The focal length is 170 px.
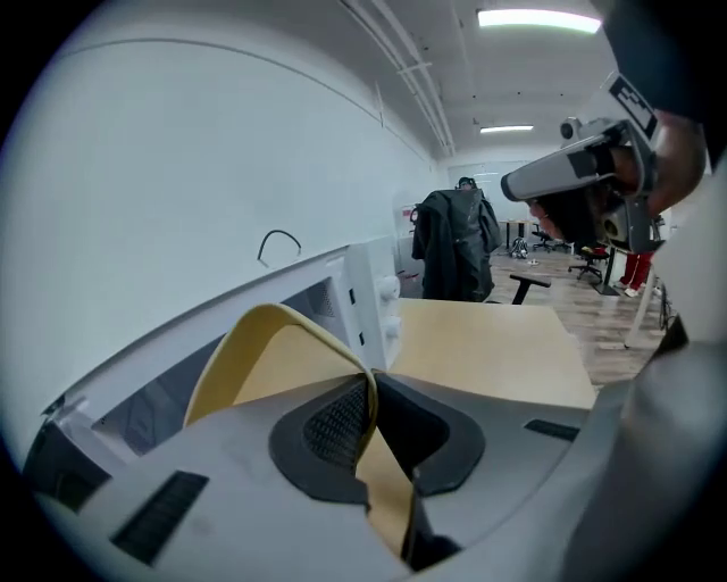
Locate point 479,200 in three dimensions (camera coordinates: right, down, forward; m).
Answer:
(0.594, -0.466, 0.738)

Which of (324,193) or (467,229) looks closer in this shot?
(467,229)

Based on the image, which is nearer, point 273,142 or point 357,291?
point 357,291

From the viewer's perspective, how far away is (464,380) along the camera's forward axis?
0.254 meters

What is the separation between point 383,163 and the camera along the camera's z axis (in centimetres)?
145.1

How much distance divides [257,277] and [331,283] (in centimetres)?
9.6

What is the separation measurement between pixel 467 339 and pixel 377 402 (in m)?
0.339

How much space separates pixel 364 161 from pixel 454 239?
1.028 meters

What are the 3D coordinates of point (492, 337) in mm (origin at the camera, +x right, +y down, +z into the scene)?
(286, 106, 329)

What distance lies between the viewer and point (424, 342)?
0.366 meters

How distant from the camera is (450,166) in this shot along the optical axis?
375.6cm

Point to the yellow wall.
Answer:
(260, 352)

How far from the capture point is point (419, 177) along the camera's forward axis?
2457 millimetres

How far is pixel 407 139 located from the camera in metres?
2.002

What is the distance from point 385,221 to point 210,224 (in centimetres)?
138.0

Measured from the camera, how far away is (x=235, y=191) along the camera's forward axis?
509 millimetres

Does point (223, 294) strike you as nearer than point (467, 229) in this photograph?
Yes

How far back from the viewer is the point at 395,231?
1751mm

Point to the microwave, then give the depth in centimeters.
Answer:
(353, 285), 24.4 centimeters
